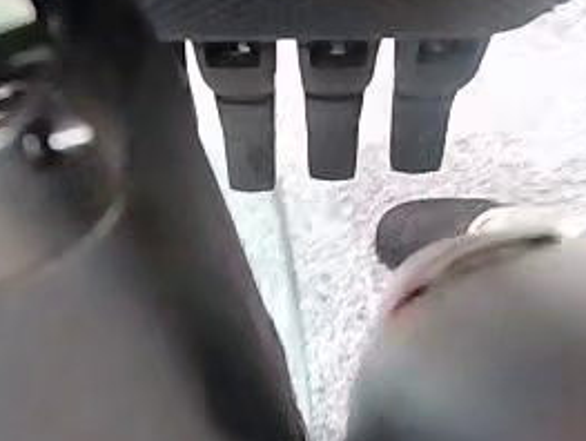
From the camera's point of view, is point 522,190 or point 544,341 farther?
point 522,190

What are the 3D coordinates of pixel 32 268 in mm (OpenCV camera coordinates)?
(-24, 4, 62)

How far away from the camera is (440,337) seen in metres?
0.12

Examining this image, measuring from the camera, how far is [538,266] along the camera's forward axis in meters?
0.13

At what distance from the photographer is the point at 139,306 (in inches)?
2.75

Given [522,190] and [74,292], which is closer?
[74,292]

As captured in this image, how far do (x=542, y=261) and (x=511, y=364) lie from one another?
0.098ft

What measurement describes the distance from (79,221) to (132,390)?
0.071 ft

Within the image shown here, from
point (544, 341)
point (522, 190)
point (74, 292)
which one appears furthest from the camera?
point (522, 190)

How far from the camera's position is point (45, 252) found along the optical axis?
62 mm

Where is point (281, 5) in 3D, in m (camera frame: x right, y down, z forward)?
(-0.001, -0.024, 0.074)

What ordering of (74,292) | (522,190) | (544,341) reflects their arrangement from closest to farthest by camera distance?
(74,292), (544,341), (522,190)

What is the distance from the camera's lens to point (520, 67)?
606 mm

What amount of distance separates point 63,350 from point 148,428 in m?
0.01

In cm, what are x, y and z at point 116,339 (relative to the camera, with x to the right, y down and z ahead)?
(-1.8, 1.2, 7.0)

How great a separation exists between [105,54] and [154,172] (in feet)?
0.04

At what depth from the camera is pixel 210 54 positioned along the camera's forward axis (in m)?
0.12

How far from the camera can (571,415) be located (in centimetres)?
9.4

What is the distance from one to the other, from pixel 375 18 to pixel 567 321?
59mm

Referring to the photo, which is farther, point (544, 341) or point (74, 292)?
point (544, 341)

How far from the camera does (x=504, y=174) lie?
1.991ft

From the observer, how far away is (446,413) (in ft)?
0.35

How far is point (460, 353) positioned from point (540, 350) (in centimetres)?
1.4
